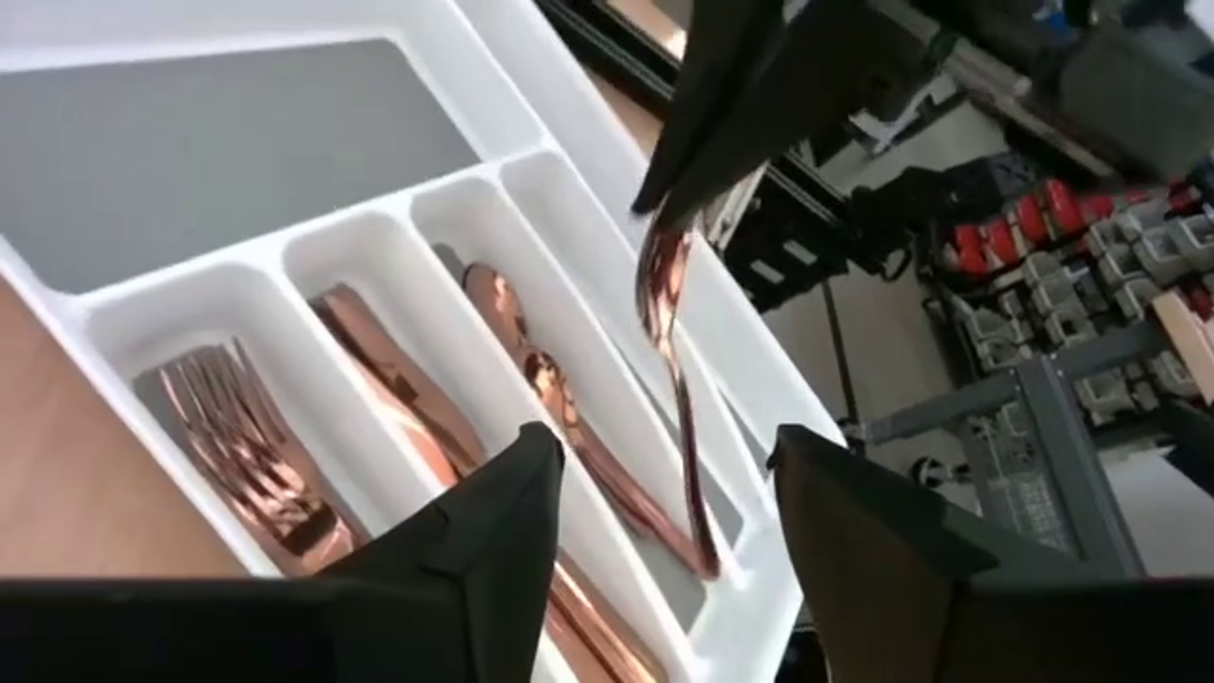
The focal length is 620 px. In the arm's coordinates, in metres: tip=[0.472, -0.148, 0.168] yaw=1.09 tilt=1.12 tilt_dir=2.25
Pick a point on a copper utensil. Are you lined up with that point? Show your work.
Copper utensil: pixel (490, 293)
Spot straight below the gripper: (336, 618)
Gap right in the picture ≈ 0.023 m
Gap up in the picture ≈ 0.140 m
Picture right, in the arm's axes = (cos(yaw), sin(yaw)) = (cos(1.09), sin(1.09)) = (0.462, 0.887)
Picture up, in the arm's axes = (-sin(yaw), cos(yaw)) = (-0.887, 0.462)
Move = gap right × picture right + gap up × picture up = 0.023 × (0.462, 0.887) + 0.140 × (-0.887, 0.462) = (-0.114, 0.085) m
New position = tip + move = (0.472, -0.148) + (-0.114, 0.085) = (0.358, -0.063) m
Distance to move = √((-0.114)² + 0.085²) = 0.142 m
Lined up (within 0.02 m)? 0.142 ≥ 0.02, so no
